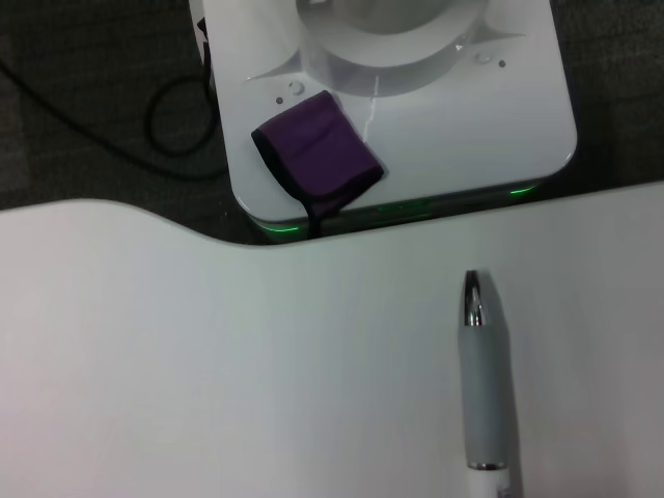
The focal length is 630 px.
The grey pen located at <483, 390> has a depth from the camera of 18.1 cm.
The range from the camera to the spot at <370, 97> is 69.6 cm.
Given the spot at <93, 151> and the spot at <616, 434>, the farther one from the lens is the spot at <93, 151>.
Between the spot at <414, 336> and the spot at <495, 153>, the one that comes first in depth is the spot at <414, 336>.
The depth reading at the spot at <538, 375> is 18.9 cm.
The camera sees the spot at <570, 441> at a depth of 18.7 cm.
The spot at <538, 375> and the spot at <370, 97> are 54.9 cm apart.
